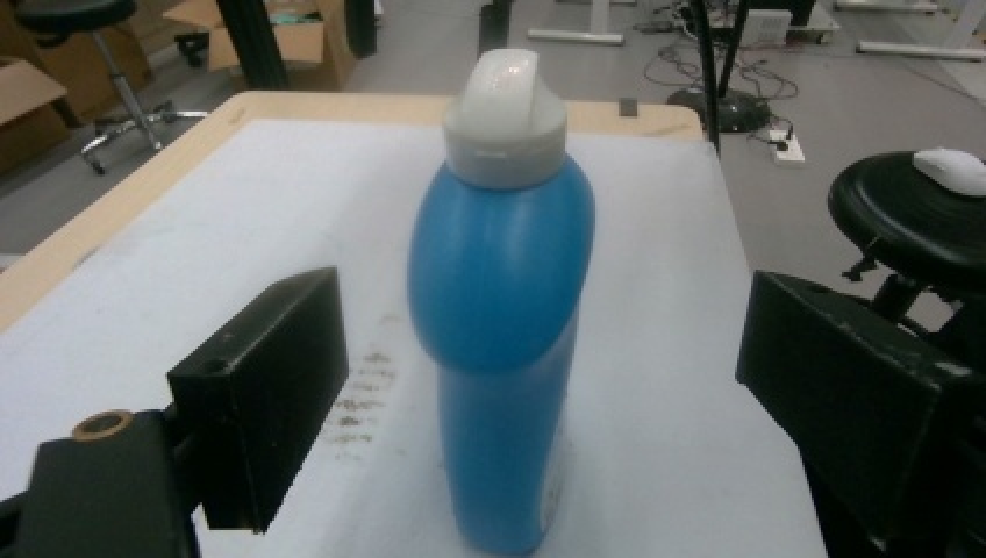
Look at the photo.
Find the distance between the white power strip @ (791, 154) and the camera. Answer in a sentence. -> The camera is 161.0 centimetres from the white power strip @ (791, 154).
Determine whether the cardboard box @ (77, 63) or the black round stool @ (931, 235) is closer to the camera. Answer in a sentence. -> That would be the black round stool.
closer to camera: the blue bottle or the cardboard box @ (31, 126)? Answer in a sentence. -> The blue bottle is in front.
